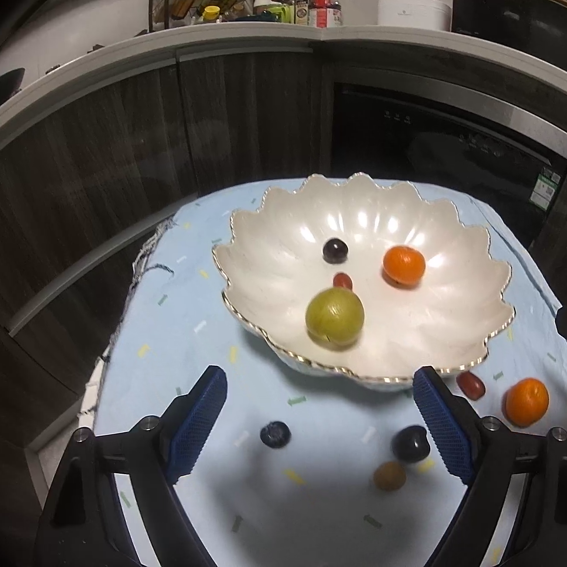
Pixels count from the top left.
**At what distance from the camera does the blueberry at column 275, row 434 appear?**
17.3 centimeters

**Hey, how wide's the yellow-green fruit?**
4.6 centimeters

**please estimate depth for the scalloped white bowl**
24.1 centimeters

**Say the depth of the yellow-green fruit.**
20.2 centimeters

